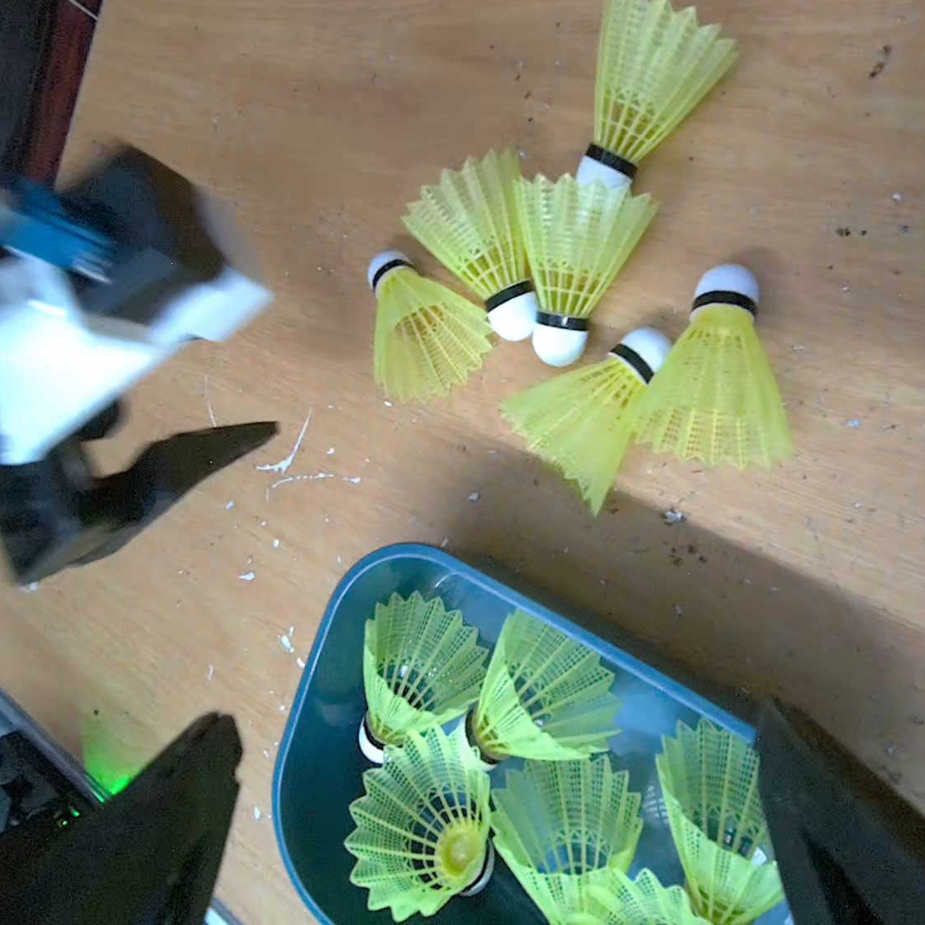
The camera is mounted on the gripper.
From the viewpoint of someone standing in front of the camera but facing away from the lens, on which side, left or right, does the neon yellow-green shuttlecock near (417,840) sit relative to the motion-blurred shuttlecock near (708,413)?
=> Left.
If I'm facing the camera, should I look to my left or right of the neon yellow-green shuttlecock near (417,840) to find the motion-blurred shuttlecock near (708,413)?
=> Left.
